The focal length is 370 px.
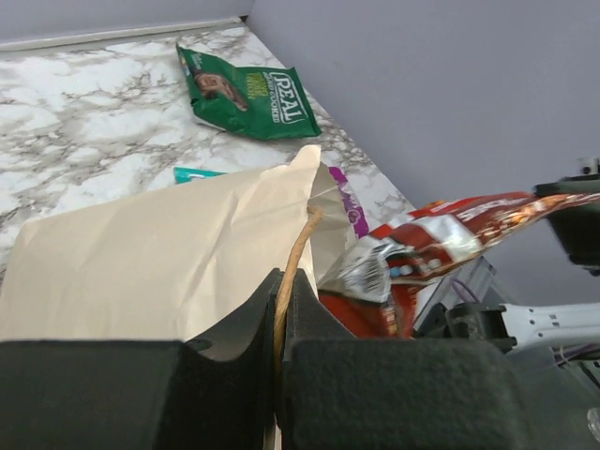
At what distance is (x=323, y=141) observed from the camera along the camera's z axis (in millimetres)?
765

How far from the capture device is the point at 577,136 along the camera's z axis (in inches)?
23.31

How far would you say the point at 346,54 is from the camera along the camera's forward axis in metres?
0.777

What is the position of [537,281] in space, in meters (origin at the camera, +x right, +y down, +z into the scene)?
(0.483, 0.107, 0.750)

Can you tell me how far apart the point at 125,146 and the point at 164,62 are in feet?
0.727

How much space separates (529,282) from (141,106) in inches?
32.18

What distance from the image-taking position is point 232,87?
0.667m

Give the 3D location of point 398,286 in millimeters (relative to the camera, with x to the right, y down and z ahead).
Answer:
(55, 33, 212)

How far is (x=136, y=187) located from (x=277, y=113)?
31.1 centimetres

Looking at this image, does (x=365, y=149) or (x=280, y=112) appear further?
(x=365, y=149)

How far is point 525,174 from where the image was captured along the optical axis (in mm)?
665

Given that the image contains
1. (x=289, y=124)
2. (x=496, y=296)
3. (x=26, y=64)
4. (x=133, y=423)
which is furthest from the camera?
(x=496, y=296)

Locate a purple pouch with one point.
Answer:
(349, 201)

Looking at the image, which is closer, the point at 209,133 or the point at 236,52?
the point at 209,133

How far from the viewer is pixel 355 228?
0.598 metres

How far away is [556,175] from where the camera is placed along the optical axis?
2.076 ft

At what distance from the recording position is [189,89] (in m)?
0.626

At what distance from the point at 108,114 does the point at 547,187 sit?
1.909 ft
